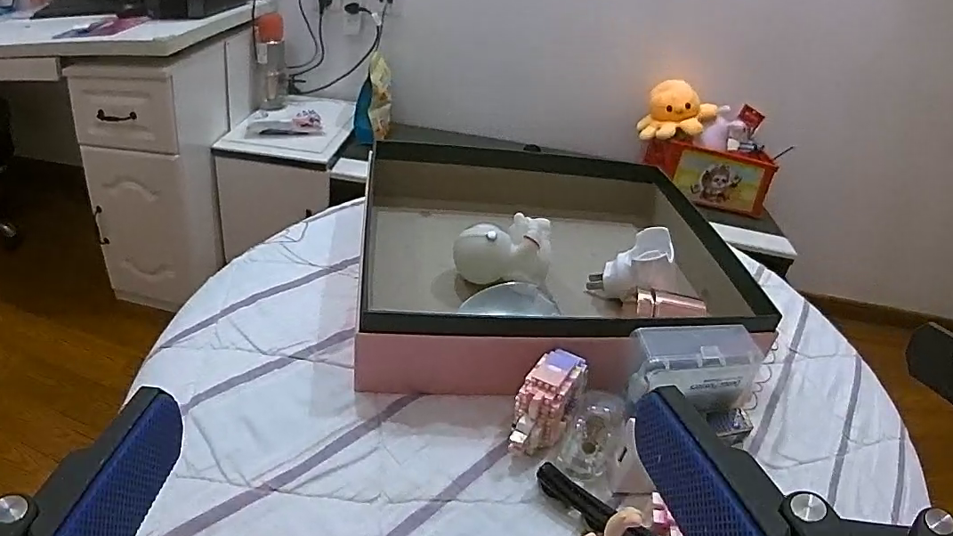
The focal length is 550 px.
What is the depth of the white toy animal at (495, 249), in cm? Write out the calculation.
Actual size ≈ 6.9 cm
Endpoints: (453, 250), (550, 248)
Size in pixels = √((550 - 453)² + (250 - 248)²) = 97 px
Distance = focal length · actual size / size in pixels = 550 · 6.9 / 97 = 39.1 cm
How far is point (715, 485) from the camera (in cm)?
7.1
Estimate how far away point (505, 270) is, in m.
0.373
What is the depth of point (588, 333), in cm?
29.4
